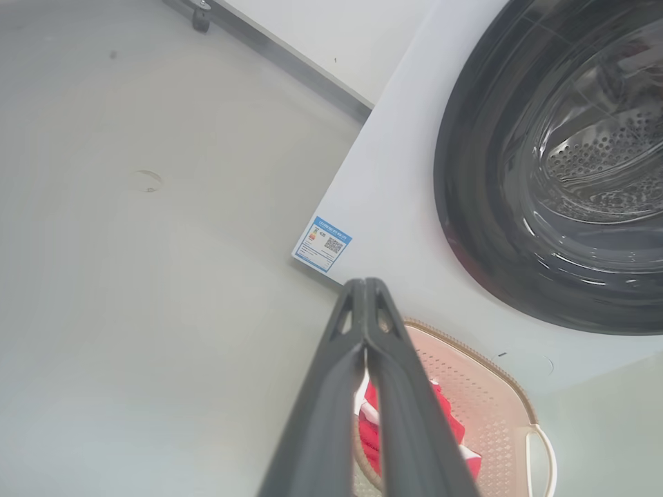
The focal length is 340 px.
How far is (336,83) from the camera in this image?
42.90 inches

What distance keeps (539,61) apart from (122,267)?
1.907ft

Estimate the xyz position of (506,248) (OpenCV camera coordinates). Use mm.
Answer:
(233, 0, 423)

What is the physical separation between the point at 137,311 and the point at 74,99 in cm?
46.7

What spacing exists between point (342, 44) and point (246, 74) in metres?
0.29

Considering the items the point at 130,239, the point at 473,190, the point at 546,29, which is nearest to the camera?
the point at 546,29

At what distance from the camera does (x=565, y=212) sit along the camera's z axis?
1.337 ft

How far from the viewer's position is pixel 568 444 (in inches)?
24.55

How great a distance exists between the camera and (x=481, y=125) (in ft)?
1.16

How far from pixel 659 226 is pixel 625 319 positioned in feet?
0.41

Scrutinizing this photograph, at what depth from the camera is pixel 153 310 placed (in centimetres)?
49.3

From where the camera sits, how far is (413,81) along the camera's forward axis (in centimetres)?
38.4

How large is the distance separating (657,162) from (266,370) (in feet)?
1.89

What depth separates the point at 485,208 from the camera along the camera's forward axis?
407 millimetres

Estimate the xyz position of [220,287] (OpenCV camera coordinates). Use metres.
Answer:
(-0.174, 0.063, 0.556)

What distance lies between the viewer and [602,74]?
12.44 inches

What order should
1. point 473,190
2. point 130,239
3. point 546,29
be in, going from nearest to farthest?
point 546,29 < point 473,190 < point 130,239

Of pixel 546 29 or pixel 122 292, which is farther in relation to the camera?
pixel 122 292

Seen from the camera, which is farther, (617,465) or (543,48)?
(617,465)

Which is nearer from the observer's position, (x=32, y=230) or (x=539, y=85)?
(x=539, y=85)

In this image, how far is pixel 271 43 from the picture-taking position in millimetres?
1119

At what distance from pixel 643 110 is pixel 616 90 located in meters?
0.04

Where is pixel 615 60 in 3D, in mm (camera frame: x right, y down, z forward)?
(284, -191, 303)
